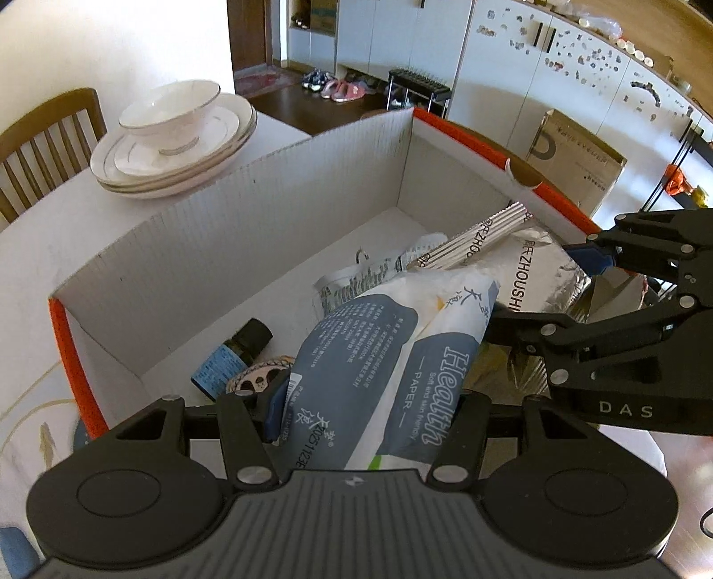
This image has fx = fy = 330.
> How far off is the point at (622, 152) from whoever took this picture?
It's about 107.4 centimeters away.
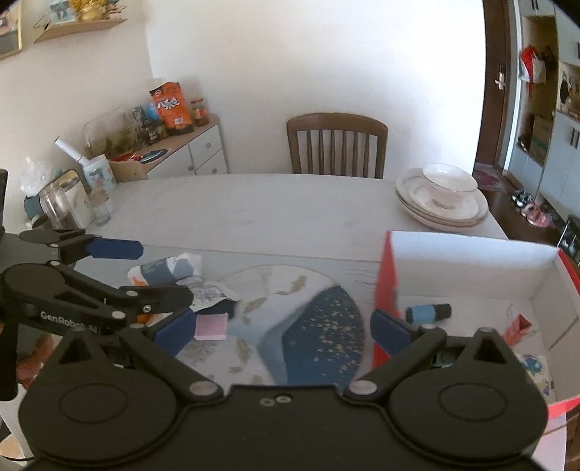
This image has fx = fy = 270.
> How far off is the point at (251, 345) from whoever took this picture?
It's about 32.0 centimeters away.
